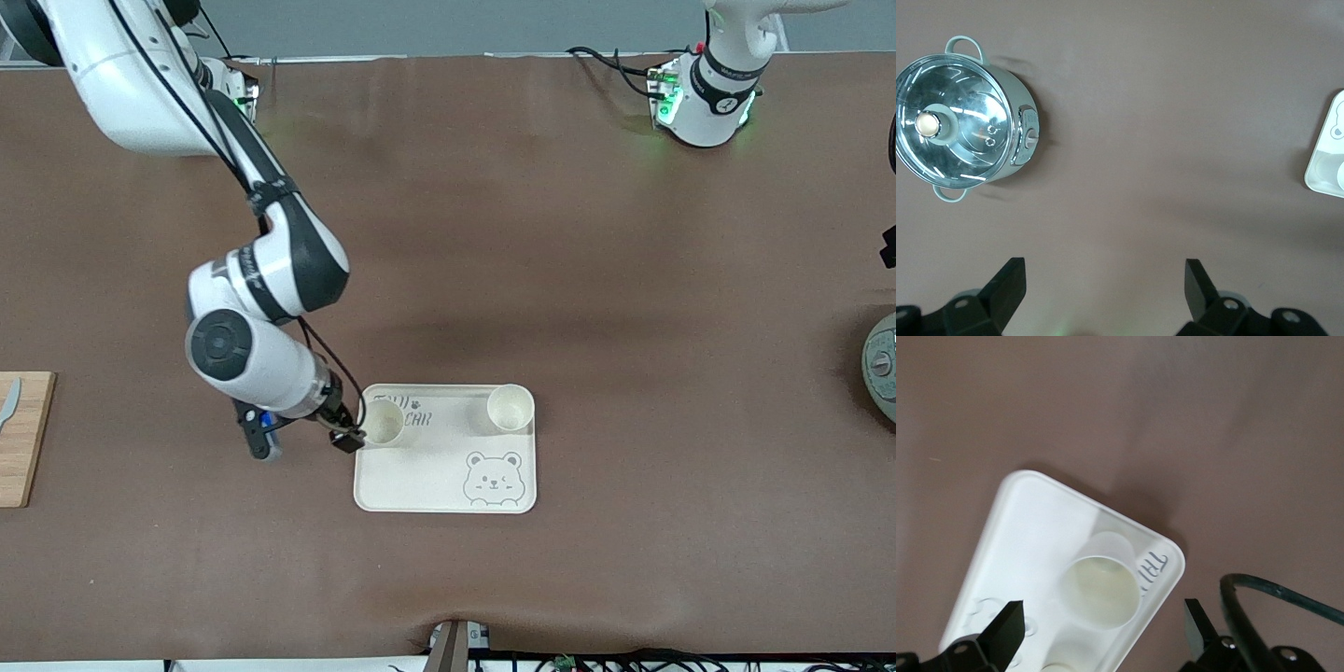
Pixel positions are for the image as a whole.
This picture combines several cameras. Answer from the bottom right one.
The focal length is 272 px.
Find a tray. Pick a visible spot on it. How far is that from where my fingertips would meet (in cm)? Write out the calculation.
Where the fingertips would meet: at (1103, 603), depth ≈ 16.4 cm
Tray: at (1022, 525), depth ≈ 31.2 cm
Ahead = object depth - fingertip depth = 31.2 - 16.4 = 14.8 cm
Right of the fingertips ≈ -10.4 cm
Down from the fingertips ≈ -3.6 cm
Total distance = sqrt(ahead^2 + right^2 + down^2) = sqrt(14.8^2 + (-10.4)^2 + (-3.6)^2) = 18.4 cm
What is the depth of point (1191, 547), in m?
0.309
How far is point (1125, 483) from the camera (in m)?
0.294
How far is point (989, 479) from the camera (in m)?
0.304
